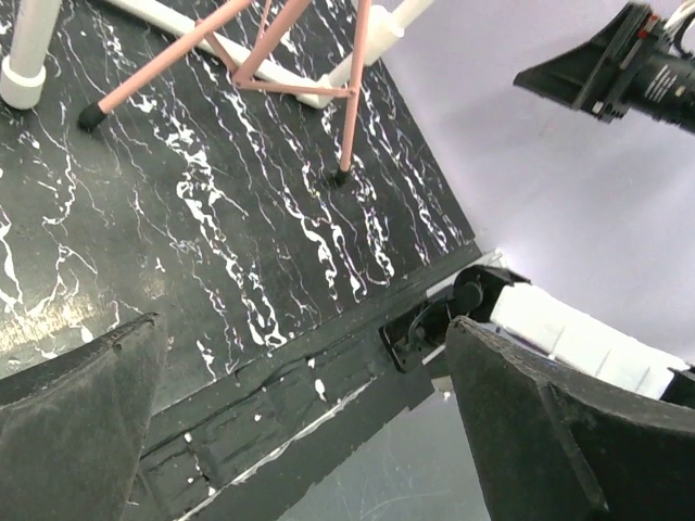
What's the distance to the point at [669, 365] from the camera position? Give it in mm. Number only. 482
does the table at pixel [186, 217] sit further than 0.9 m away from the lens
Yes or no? No
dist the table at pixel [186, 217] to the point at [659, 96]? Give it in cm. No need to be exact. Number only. 49
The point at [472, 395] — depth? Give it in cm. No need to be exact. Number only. 13
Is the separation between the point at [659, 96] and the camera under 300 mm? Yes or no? No
